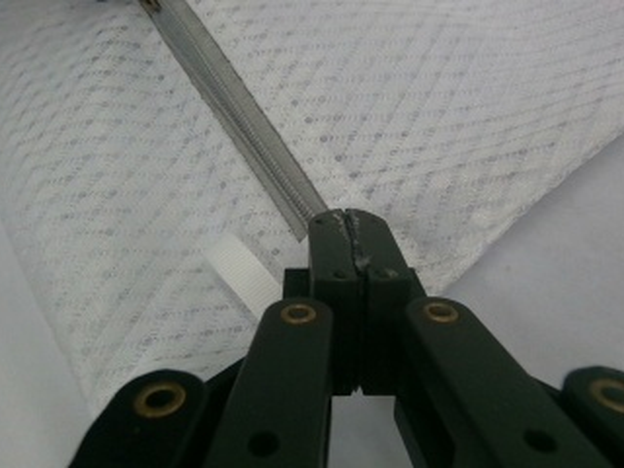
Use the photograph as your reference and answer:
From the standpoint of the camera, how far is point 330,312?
6.9cm

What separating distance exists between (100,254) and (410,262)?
75 millimetres

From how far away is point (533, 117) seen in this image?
12.0cm

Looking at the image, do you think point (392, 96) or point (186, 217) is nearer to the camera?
point (186, 217)

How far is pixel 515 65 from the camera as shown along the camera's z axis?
5.11 inches

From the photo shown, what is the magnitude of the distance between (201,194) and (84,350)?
0.046 m

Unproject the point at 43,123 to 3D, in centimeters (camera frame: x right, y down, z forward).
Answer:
(-8.9, -3.7, 14.1)

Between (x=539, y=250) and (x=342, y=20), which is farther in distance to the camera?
(x=342, y=20)

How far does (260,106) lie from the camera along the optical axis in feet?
0.401

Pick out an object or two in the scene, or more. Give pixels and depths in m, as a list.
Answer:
- white tag [238,272]: 0.099 m

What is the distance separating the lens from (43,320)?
0.125m

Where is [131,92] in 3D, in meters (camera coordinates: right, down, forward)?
(-0.059, -0.046, 0.139)

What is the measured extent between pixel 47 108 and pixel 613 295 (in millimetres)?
179

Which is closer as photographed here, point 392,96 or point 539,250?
point 539,250

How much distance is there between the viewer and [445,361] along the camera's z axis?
58mm

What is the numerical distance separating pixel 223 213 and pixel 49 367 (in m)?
0.068

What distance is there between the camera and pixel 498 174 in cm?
11.3

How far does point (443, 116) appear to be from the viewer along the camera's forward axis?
0.122 metres
